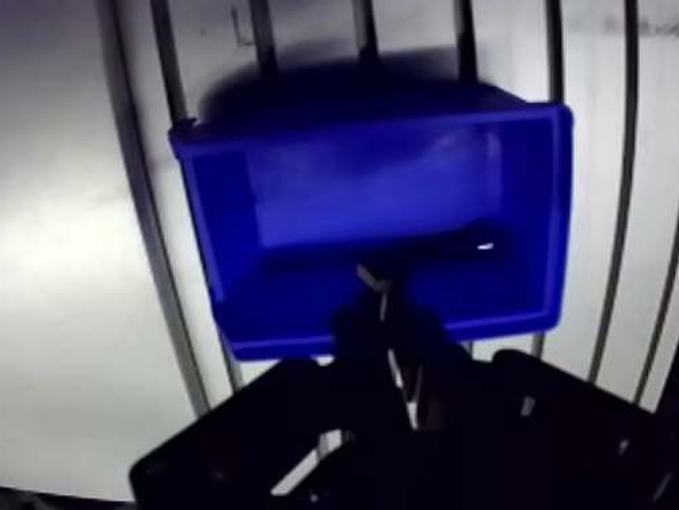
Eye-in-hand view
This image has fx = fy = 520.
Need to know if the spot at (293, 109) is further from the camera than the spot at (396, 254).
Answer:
Nope
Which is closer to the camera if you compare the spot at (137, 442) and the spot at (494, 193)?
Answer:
spot at (494, 193)
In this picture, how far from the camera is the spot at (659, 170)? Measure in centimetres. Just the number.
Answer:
26.9
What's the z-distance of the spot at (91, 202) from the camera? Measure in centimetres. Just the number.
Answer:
26.0
